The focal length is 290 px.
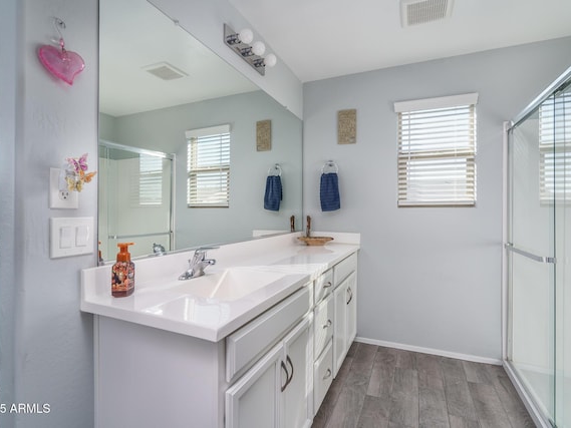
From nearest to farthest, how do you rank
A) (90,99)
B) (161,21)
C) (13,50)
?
1. (13,50)
2. (90,99)
3. (161,21)

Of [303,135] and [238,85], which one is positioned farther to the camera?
[303,135]

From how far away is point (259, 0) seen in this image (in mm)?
1695

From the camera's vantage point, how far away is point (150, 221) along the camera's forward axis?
1.27 meters

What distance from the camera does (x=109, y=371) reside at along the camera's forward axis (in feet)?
3.28

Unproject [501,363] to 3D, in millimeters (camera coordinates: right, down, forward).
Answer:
(1625, 1124, 2069)

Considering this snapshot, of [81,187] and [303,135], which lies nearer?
[81,187]

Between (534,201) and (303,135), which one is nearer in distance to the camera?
(534,201)

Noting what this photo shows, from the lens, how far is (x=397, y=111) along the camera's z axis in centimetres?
235

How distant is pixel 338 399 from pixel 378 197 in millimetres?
1525

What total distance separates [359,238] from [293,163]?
879mm

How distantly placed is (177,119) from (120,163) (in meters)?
0.37

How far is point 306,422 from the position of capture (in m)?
1.37

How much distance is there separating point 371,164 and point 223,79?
140 centimetres

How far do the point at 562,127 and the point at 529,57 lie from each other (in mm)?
1025

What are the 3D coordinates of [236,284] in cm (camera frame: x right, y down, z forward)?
(-25, 35, 146)

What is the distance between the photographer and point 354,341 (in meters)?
2.50

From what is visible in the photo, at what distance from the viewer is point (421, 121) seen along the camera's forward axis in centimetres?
230

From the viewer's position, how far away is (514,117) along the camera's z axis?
79.3 inches

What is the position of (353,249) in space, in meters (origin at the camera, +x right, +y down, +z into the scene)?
(0.55, 0.28, 2.26)

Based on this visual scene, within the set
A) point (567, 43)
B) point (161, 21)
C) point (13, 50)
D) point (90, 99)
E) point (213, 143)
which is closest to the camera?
point (13, 50)

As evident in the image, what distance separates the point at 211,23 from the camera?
158cm

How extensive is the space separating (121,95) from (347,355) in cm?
226
